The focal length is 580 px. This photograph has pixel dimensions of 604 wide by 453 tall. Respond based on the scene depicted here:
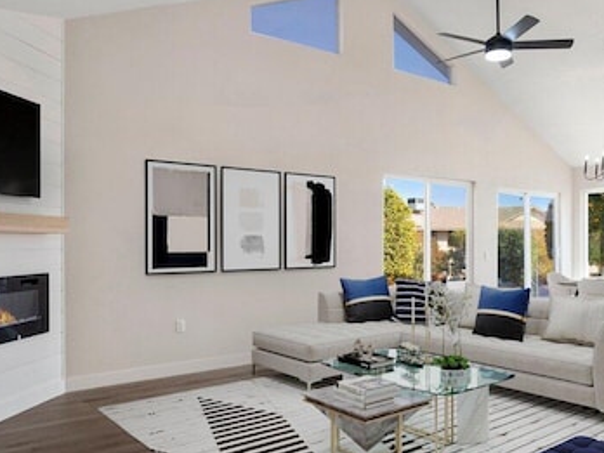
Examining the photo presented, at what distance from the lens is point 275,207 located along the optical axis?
626cm

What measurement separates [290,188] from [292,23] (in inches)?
72.7

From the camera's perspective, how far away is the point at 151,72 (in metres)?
5.58

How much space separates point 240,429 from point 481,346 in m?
2.12

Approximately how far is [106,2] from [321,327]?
3317 mm

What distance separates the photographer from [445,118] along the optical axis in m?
7.97

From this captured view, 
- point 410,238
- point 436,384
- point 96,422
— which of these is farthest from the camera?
point 410,238

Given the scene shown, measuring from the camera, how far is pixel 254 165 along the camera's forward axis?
242 inches

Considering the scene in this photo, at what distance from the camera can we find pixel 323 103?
22.0ft

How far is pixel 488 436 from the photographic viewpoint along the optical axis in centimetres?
370

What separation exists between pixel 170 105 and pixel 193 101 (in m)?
0.24

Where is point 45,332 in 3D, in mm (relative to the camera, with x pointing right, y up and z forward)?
(-2046, -856, 4804)

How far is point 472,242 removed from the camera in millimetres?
8316

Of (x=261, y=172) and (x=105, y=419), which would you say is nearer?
(x=105, y=419)

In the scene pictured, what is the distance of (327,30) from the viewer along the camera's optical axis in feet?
22.6

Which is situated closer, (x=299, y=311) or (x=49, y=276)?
(x=49, y=276)

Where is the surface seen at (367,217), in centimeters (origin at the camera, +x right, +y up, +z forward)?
(80, 10, 709)

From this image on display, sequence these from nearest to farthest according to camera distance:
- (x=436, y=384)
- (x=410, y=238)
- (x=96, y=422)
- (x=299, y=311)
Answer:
(x=436, y=384)
(x=96, y=422)
(x=299, y=311)
(x=410, y=238)

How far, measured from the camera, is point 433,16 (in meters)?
7.56

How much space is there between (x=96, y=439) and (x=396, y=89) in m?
5.38

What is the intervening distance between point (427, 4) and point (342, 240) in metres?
3.21

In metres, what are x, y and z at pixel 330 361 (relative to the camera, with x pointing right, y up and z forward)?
(0.23, -1.05, 4.49)

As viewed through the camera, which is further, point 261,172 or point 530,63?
point 530,63
